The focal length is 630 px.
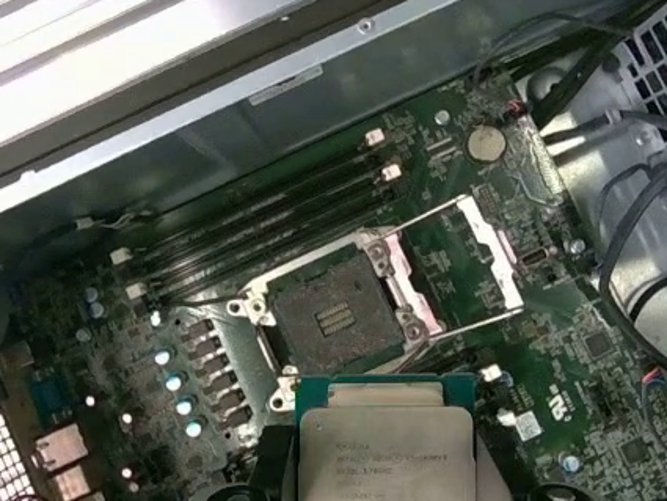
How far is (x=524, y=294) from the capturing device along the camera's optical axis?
33.4cm

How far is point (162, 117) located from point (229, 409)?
0.191 metres

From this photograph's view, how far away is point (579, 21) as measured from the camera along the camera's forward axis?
0.308 m

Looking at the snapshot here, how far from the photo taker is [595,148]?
347mm

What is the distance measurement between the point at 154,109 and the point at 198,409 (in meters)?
0.196

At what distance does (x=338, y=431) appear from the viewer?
15.5cm

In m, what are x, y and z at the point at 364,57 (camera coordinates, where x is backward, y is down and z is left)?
(-0.238, -0.075, -0.012)

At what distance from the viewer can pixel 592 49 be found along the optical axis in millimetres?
338

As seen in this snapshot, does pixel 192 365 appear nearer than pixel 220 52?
No

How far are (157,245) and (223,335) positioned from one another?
0.060 meters

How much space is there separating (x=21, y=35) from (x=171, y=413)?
242 millimetres

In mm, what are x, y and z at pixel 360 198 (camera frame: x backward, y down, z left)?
(-336, -28, -15)

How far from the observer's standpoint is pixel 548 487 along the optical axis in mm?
119

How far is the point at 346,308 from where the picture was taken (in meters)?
0.334

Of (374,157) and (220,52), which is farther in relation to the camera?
(374,157)

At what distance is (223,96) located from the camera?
192 mm

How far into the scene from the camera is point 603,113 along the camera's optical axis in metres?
0.349

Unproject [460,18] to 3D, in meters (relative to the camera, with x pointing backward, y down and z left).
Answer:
(-0.236, -0.090, -0.049)

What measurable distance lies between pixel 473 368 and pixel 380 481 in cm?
18.3

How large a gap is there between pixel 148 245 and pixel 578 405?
245mm

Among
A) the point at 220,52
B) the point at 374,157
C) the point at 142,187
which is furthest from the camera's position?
the point at 374,157

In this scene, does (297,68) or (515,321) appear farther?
(515,321)

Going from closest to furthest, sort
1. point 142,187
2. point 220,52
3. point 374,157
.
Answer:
point 220,52
point 142,187
point 374,157
